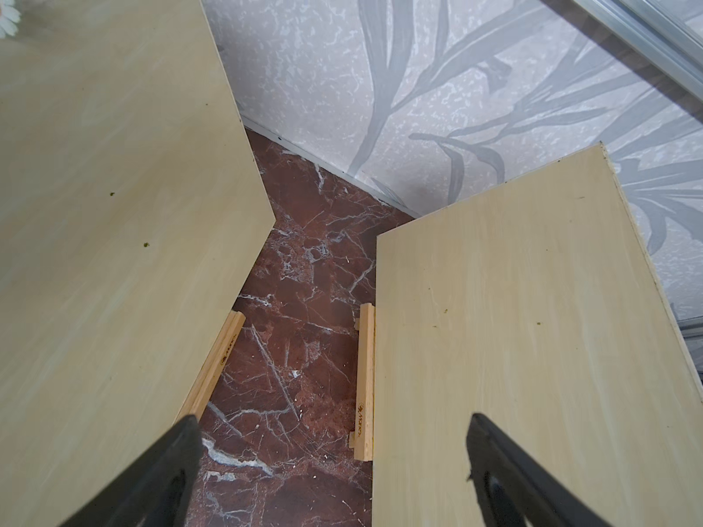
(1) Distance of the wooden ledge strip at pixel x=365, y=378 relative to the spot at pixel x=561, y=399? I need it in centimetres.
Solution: 20.3
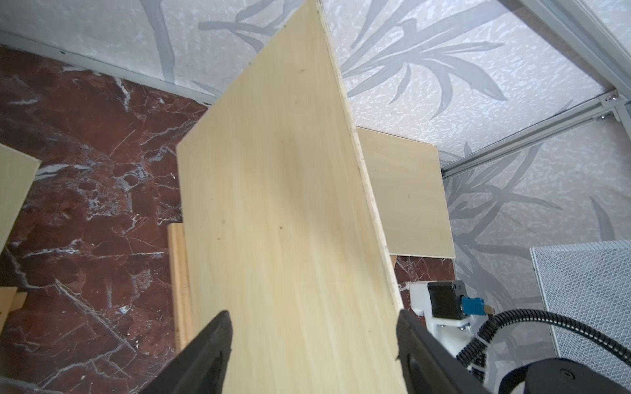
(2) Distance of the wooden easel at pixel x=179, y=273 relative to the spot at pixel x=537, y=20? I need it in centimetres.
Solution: 64.4
